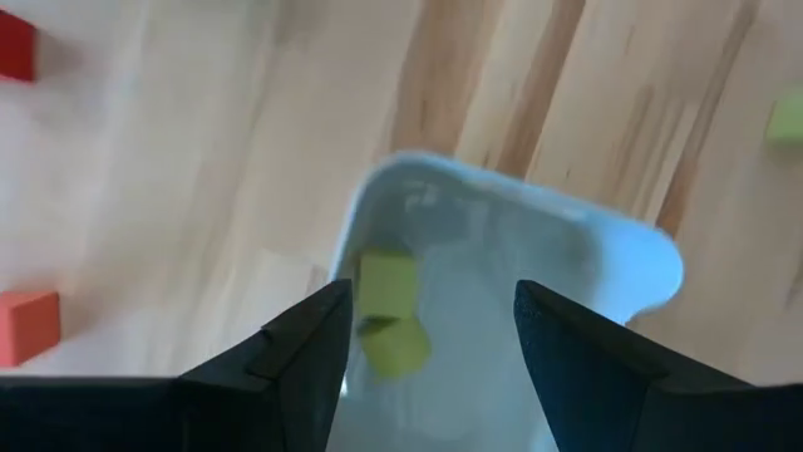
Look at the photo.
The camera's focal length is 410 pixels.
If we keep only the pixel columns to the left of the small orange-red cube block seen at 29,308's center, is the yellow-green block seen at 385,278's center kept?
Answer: no
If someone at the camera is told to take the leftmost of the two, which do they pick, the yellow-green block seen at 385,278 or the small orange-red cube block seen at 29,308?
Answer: the small orange-red cube block
